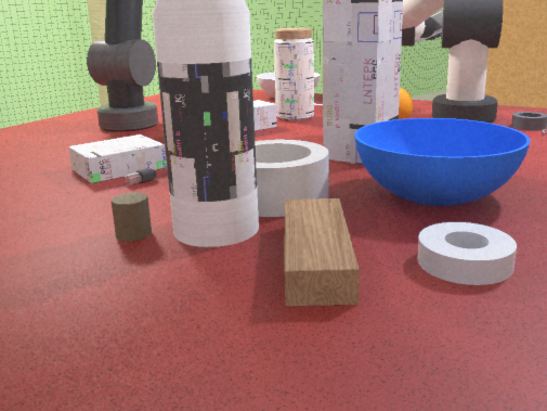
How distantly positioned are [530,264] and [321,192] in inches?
7.89

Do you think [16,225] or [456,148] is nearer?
[16,225]

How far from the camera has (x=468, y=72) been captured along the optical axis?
85.1 cm

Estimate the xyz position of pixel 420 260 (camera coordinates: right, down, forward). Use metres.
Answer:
(0.111, 0.042, 0.415)

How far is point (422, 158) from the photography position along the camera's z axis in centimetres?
47.6

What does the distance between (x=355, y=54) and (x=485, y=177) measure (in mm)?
232

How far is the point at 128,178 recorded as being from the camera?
618mm

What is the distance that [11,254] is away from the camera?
46.3 centimetres

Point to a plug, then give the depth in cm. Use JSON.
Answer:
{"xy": [141, 176], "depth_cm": 62.5}

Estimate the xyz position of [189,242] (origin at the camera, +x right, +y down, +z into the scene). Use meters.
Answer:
(-0.071, 0.031, 0.467)

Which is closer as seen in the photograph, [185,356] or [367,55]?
[185,356]

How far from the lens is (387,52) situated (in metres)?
0.643

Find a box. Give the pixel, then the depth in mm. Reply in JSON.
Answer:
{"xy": [116, 157], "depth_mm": 646}

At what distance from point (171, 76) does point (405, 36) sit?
0.709 meters

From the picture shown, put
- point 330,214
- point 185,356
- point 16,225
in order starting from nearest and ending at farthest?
point 185,356
point 330,214
point 16,225

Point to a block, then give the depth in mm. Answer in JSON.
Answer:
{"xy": [318, 255], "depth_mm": 380}

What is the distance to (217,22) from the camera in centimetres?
40.3

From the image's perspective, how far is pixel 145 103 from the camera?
932 millimetres

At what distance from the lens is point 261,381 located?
29.9 cm

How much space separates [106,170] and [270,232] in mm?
255
